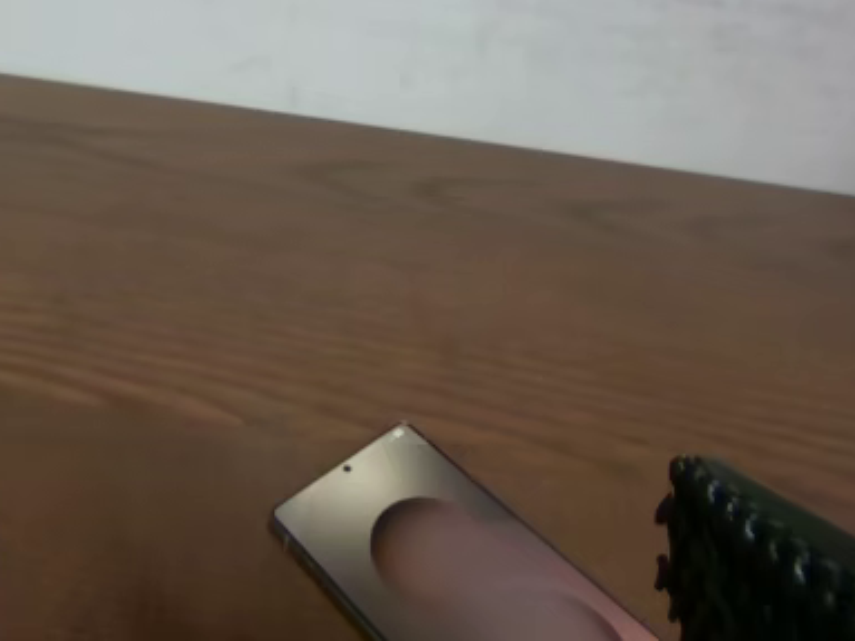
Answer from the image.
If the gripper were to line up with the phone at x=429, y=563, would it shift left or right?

Right, as far as I can tell.

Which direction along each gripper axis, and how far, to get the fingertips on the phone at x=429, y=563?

Shift 0.035 m right, 0.148 m down and 0.112 m forward.

